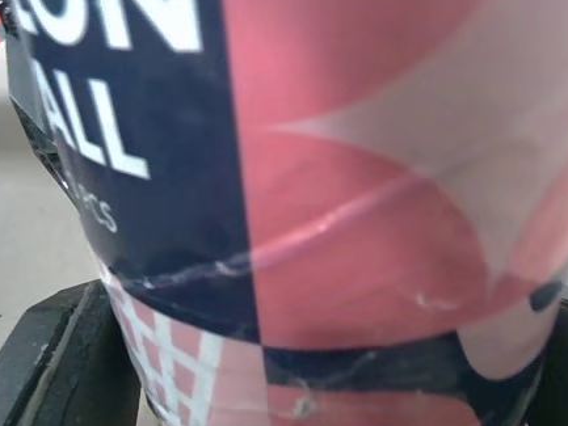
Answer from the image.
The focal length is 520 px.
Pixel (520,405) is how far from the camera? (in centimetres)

6.3 cm

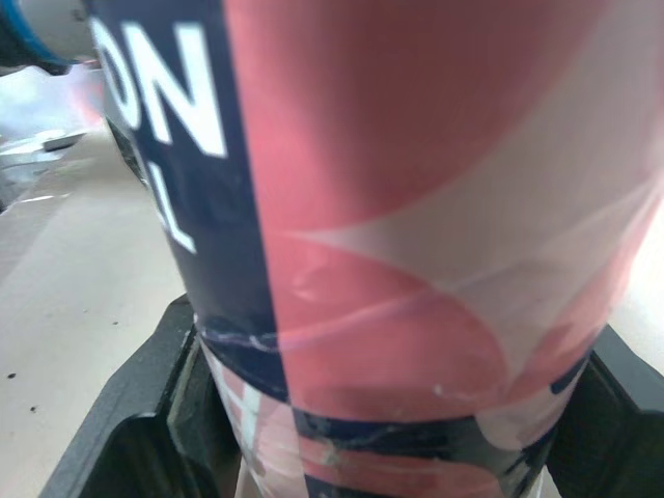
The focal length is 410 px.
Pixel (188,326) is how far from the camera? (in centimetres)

6.8 cm

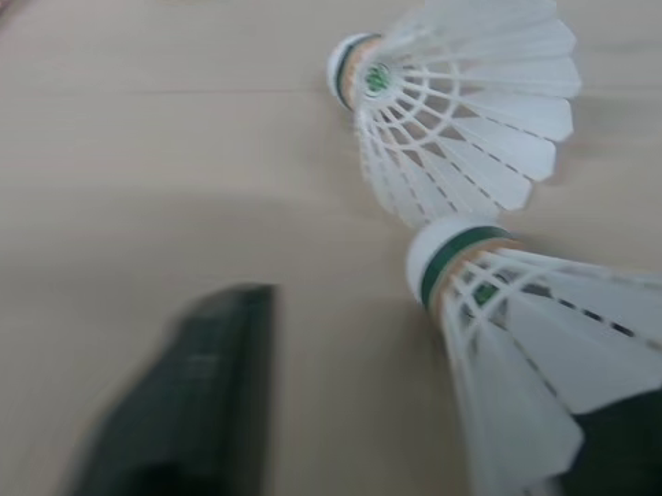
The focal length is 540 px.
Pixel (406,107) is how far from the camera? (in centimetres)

16.3 cm

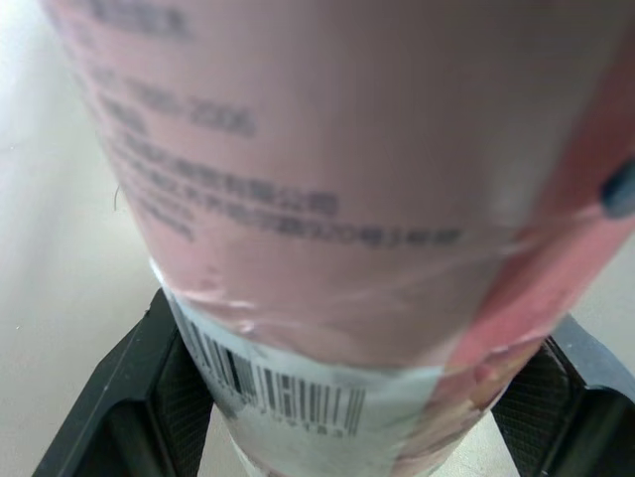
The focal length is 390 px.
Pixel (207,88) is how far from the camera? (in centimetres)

4.1 cm

